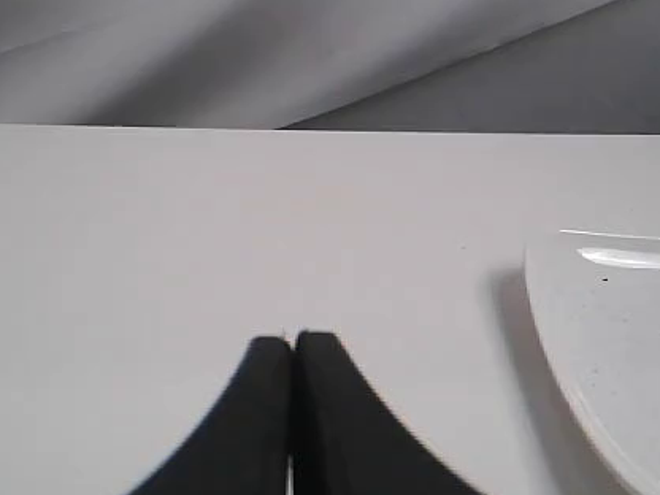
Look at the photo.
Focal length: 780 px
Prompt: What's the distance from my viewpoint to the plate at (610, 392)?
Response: 37.5 centimeters

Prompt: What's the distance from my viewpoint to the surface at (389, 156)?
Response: 59.4 centimeters

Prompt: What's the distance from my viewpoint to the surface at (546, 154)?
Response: 60.7 centimeters

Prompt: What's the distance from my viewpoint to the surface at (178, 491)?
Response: 7.3 centimeters

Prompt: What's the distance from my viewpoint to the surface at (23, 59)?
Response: 76.0 centimeters

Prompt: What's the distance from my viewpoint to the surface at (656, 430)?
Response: 35.6 centimeters

